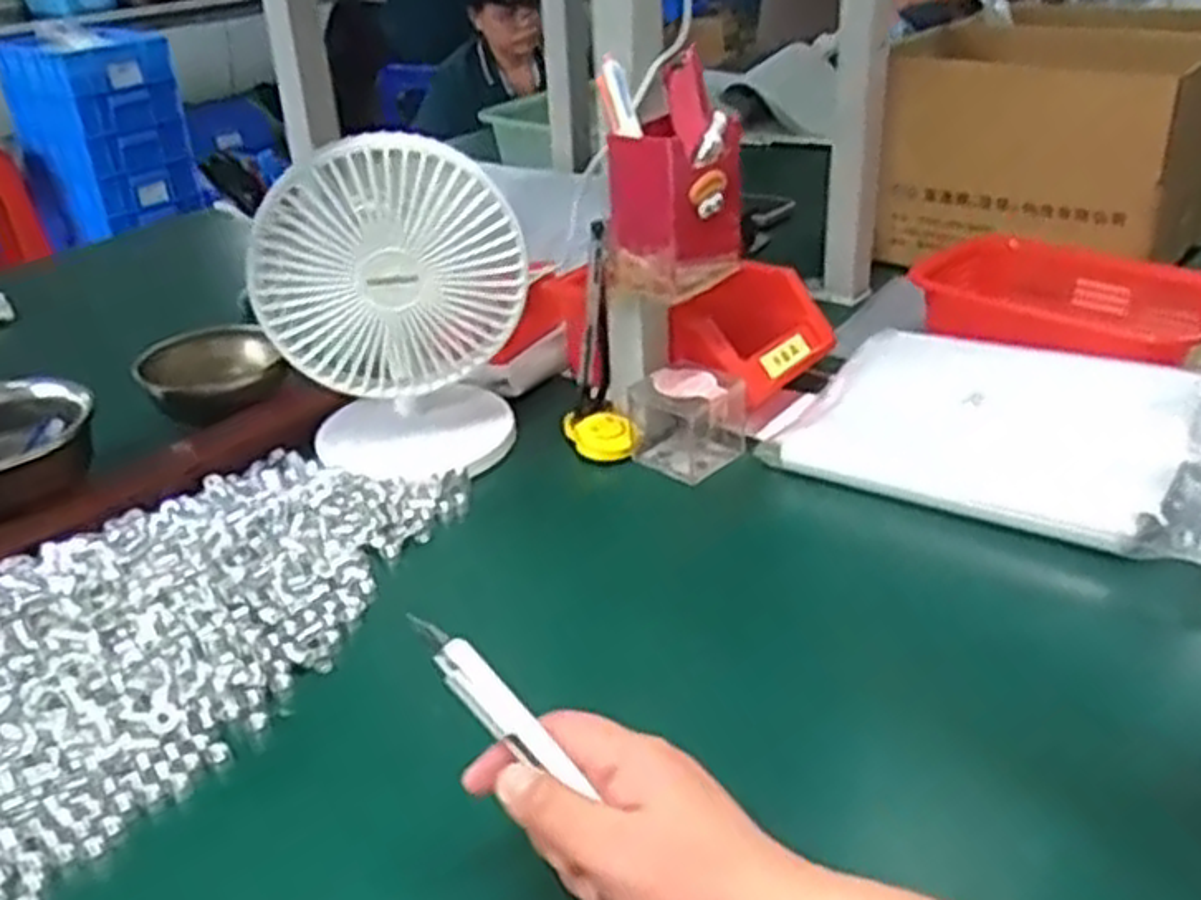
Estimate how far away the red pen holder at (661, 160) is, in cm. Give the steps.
Edge pixels: (670, 63), (687, 298)
Real size ≈ 14.3 cm
Apparent size = sqrt((687 - 670)^2 + (298 - 63)^2) = 236 px
Focal length ≈ 1090 px
Distance from the camera = focal length * real size / apparent size = 1090 * 14.3 / 236 = 66.0 cm
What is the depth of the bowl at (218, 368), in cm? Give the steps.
Edge pixels: (152, 401), (272, 344)
Real size ≈ 10.1 cm
Apparent size = sqrt((272 - 152)^2 + (401 - 344)^2) = 133 px
Distance from the camera = focal length * real size / apparent size = 1090 * 10.1 / 133 = 82.8 cm
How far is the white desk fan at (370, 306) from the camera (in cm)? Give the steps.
Edge pixels: (386, 132), (386, 477)
Real size ≈ 22.0 cm
Apparent size = 477 - 132 = 345 px
Distance from the camera = focal length * real size / apparent size = 1090 * 22.0 / 345 = 69.5 cm
